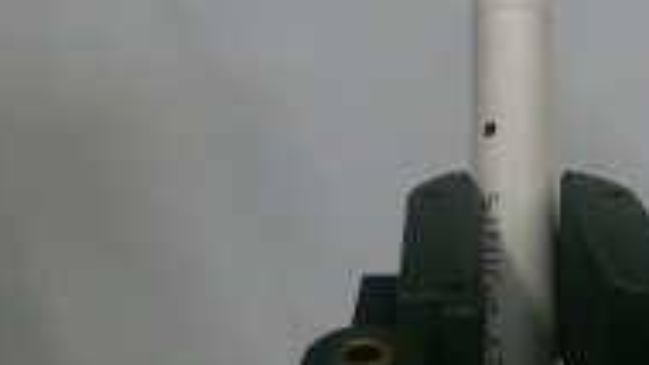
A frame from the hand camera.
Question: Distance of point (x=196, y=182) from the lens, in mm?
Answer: It's roughly 221mm from the lens.

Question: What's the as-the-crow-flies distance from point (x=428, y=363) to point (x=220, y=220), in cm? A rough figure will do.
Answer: Close to 15cm.

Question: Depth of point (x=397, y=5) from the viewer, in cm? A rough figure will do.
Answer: It's about 25cm away.

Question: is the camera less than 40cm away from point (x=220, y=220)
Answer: yes

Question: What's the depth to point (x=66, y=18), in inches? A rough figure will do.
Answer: The depth is 10in.

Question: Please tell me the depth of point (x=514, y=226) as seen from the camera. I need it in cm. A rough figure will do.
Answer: 9cm or so.

